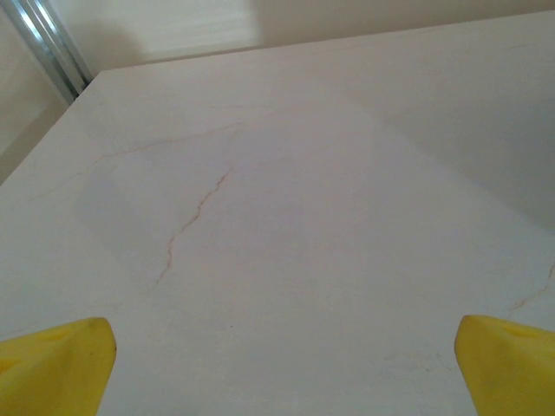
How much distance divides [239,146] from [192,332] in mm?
154

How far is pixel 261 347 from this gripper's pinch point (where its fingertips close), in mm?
78

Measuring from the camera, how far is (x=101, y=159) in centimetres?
29.5

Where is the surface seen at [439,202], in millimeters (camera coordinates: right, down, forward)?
(98, -3, 206)

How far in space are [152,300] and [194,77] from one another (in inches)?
10.69

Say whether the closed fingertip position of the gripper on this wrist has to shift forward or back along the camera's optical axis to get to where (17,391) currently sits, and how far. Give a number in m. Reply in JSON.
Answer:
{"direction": "back", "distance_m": 0.030}

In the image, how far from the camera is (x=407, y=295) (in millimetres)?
170

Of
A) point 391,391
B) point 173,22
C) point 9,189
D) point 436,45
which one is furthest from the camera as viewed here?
point 173,22

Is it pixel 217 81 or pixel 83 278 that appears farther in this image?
pixel 217 81

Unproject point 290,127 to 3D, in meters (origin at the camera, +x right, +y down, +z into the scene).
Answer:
(0.010, -0.066, 0.283)

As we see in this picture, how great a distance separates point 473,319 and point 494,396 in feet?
0.056

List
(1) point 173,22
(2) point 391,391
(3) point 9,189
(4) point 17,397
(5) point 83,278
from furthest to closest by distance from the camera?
(1) point 173,22 > (3) point 9,189 > (5) point 83,278 > (2) point 391,391 > (4) point 17,397

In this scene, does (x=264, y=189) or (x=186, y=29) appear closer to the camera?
(x=264, y=189)

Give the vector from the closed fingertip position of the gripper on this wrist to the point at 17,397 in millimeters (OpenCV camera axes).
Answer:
(-50, 0, -30)

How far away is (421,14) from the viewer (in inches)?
14.97

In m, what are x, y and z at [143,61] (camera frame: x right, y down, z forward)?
(-0.175, -0.190, 0.439)

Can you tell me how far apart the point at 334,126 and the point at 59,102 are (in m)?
0.369

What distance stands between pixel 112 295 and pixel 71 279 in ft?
0.115

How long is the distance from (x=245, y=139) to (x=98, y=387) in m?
0.220

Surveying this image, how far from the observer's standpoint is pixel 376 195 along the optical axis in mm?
218

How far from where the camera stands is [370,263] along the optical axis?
18.5 cm

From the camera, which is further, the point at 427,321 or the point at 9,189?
the point at 9,189

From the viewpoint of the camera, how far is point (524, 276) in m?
0.167

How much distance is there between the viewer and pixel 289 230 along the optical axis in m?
0.210

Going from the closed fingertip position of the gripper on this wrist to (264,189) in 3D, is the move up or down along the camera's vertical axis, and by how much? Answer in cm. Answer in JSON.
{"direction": "up", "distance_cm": 4.7}

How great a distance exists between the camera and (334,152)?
25.3cm

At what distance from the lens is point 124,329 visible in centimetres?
18.2
